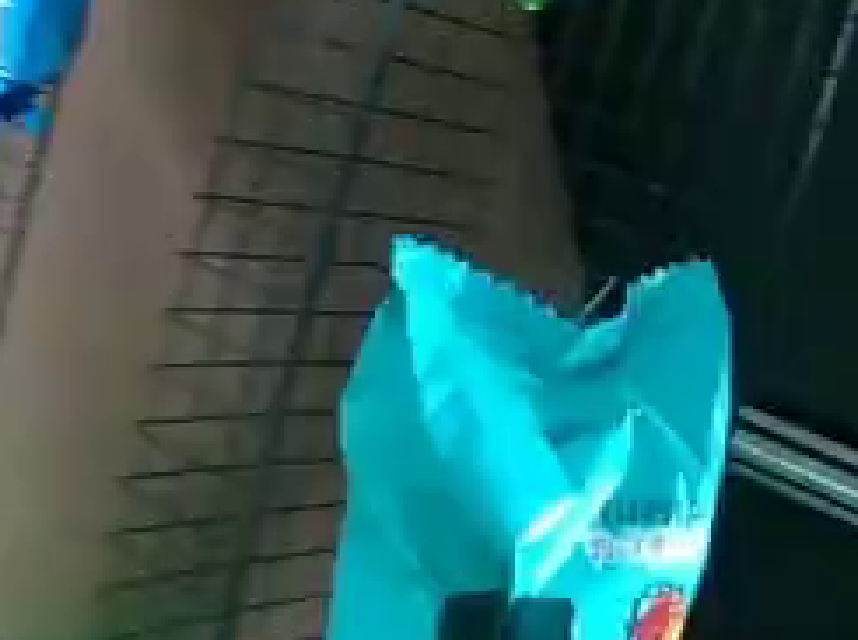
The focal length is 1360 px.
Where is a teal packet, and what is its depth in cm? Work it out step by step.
Pixel: (534, 456)
Edge pixels: (348, 483), (711, 516)
Size in pixels = sqrt((711 - 348)^2 + (516 - 483)^2) = 364 px
True size ≈ 4.5 cm
Depth = focal length * true size / size in pixels = 1360 * 4.5 / 364 = 16.8 cm
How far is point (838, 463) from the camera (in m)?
1.010
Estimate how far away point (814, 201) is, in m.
0.956
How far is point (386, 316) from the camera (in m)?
0.169
